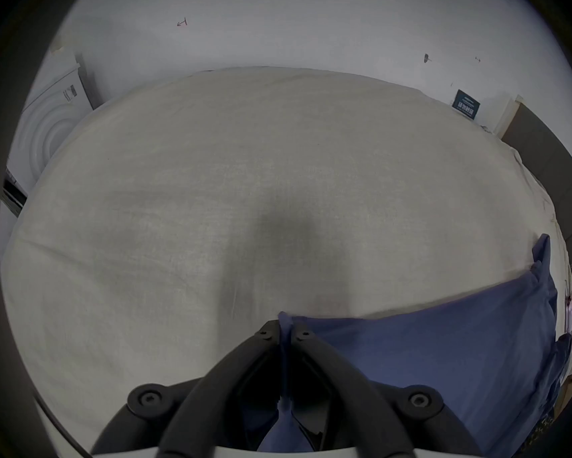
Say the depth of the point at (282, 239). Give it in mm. 135mm
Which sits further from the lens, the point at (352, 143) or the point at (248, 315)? the point at (352, 143)
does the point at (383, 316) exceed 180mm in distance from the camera no
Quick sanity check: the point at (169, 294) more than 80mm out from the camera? yes
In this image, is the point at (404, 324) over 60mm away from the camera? yes
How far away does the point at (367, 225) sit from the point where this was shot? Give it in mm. 144mm
